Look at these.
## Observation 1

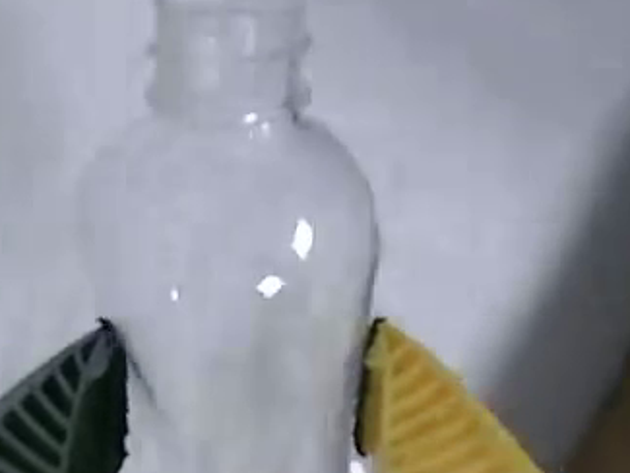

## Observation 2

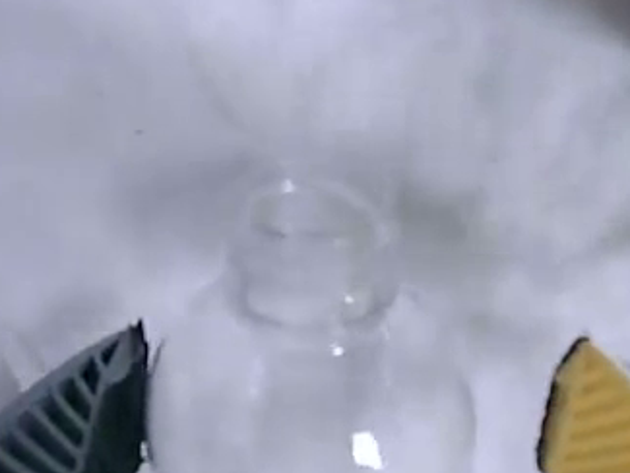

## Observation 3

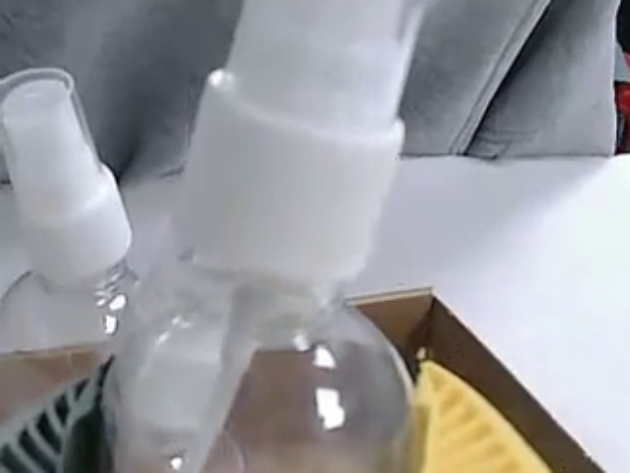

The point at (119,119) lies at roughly 351 mm from the camera.
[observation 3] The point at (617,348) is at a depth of 399 mm.
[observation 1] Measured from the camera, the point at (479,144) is 274 mm away.
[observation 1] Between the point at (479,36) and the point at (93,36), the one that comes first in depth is the point at (93,36).
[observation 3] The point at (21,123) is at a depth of 179 mm.
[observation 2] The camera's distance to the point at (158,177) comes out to 116 mm.
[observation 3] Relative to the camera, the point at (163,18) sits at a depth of 313 mm.
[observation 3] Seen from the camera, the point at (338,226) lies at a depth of 102 mm.
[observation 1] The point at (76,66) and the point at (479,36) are 128 mm apart.
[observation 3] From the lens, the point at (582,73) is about 452 mm away.
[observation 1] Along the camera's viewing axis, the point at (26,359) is 210 mm out.
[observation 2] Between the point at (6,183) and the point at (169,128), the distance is 24 mm.
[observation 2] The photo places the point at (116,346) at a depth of 118 mm.
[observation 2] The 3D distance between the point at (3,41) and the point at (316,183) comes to 45 mm.
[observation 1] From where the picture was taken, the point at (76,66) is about 231 mm away.
